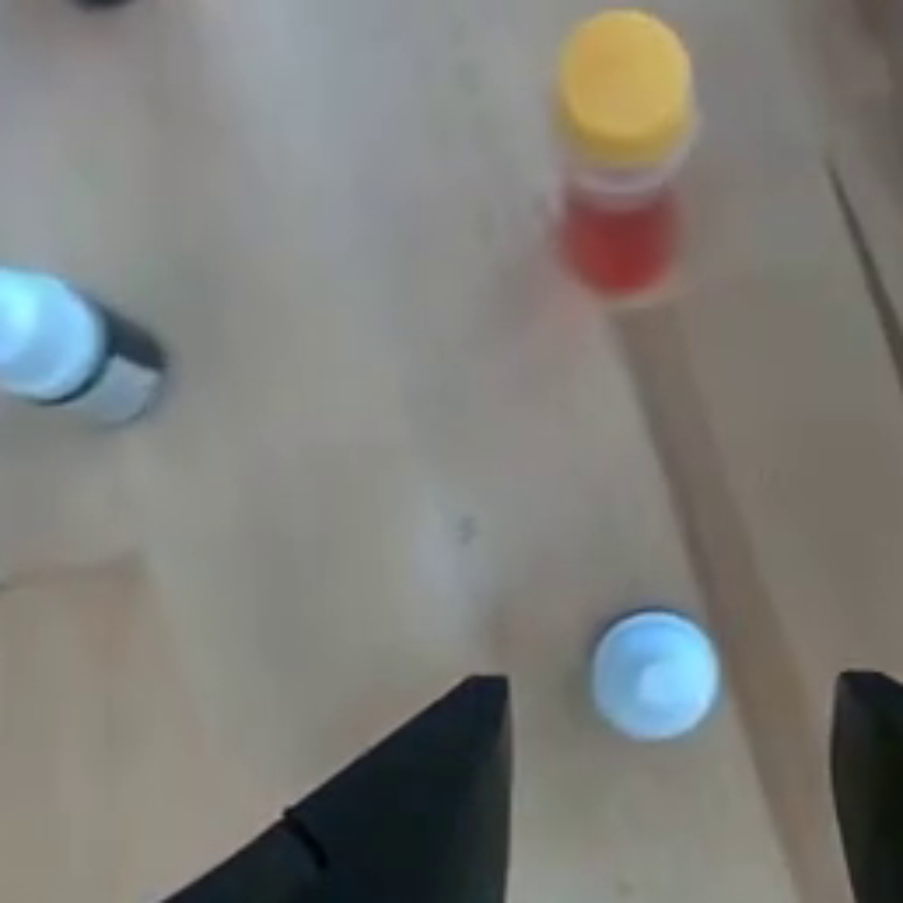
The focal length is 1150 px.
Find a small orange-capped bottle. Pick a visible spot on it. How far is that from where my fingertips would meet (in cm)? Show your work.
Where the fingertips would meet: pixel (702, 734), depth ≈ 10.9 cm
Small orange-capped bottle: pixel (621, 68), depth ≈ 13.4 cm
Forward = object depth − fingertip depth = 13.4 − 10.9 = 2.5 cm
Right of the fingertips ≈ -0.7 cm
Down from the fingertips ≈ -7.4 cm
Total distance = √(forward² + right² + down²) = √(2.5² + (-0.7)² + (-7.4)²) = 7.8 cm
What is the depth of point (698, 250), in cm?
19.6
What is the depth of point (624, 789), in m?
0.192
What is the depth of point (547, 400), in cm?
19.5
